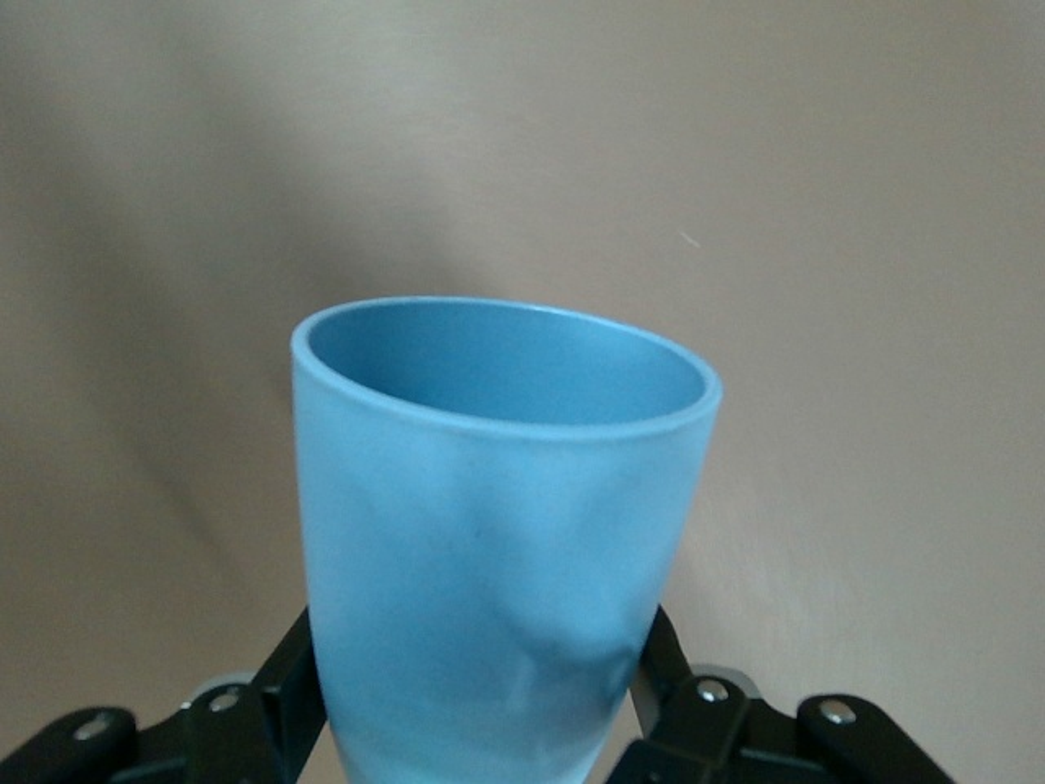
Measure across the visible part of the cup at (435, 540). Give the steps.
Physical size ~ 7.1 cm
Endpoints: (304, 540), (678, 540)
Size in the image = 678 - 304 = 374 px
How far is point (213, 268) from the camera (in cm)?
30.5
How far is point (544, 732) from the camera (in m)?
0.121
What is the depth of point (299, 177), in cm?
30.5
